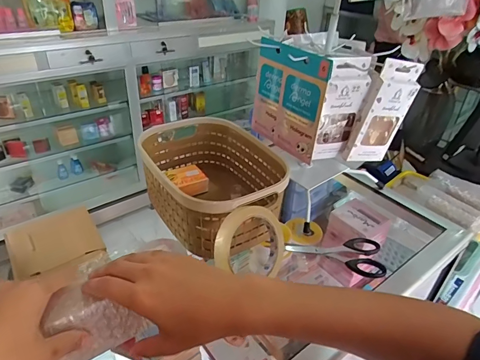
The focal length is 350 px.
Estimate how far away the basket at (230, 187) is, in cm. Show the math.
Edge pixels: (145, 180), (289, 180)
Physical span parallel to the image plane ≈ 20.7 cm
Span in pixels = 289 − 145 = 144 px
Distance = focal length × physical span / span in pixels = 350 × 20.7 / 144 = 50.3 cm
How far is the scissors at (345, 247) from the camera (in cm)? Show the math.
Edge pixels: (287, 243), (385, 275)
Physical span parallel to the image plane ≈ 13.8 cm
Span in pixels = √((385 − 287)² + (275 − 243)²) = 103 px
Distance = focal length × physical span / span in pixels = 350 × 13.8 / 103 = 46.9 cm
